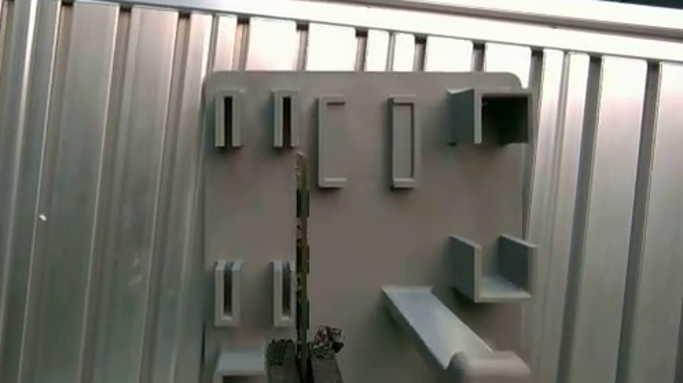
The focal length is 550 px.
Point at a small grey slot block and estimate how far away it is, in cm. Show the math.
Position in the image: (509, 284)
Opposite edges: (451, 269), (533, 269)
Size in pixels = 533 - 451 = 82 px
Actual size ≈ 4.8 cm
Distance = focal length × actual size / size in pixels = 550 × 4.8 / 82 = 32.2 cm
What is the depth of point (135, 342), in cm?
35.9
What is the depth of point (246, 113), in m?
0.354
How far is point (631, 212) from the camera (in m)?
0.361
